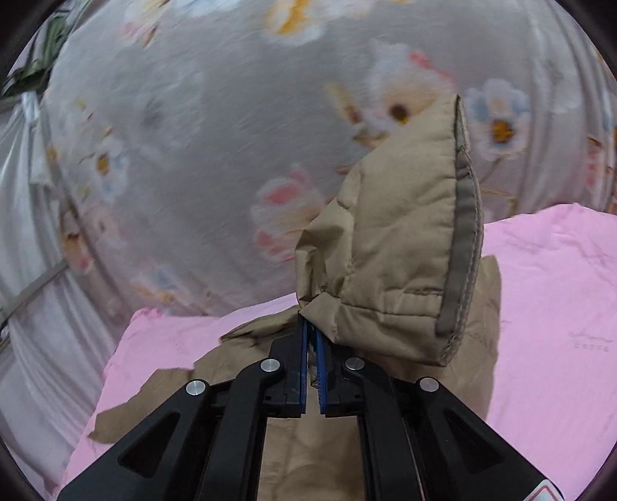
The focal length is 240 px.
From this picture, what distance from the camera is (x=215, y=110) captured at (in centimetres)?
32.1

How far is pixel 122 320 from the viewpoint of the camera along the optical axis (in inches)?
25.18

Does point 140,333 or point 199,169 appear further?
point 140,333

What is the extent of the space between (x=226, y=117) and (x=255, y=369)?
39.2cm

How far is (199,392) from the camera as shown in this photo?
61 millimetres

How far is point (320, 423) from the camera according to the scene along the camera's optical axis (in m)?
0.241

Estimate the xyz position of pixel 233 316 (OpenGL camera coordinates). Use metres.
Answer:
(-0.201, -0.152, -0.590)

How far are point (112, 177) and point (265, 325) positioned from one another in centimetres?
50.3

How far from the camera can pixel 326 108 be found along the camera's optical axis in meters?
0.317

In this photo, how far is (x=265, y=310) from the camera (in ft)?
1.779

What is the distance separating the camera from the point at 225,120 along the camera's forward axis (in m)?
0.333

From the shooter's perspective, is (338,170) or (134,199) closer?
(338,170)

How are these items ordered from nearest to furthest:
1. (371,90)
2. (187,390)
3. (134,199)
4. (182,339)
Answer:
(187,390)
(371,90)
(134,199)
(182,339)

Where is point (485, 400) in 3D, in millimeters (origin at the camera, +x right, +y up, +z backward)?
(208, -169, -187)

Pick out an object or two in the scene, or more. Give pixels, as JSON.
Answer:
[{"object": "sleeve cuff", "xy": [390, 254]}]

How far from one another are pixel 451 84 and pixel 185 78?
44.7cm

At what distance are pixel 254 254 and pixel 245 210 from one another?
0.107 meters

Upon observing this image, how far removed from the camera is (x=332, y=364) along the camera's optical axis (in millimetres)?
81
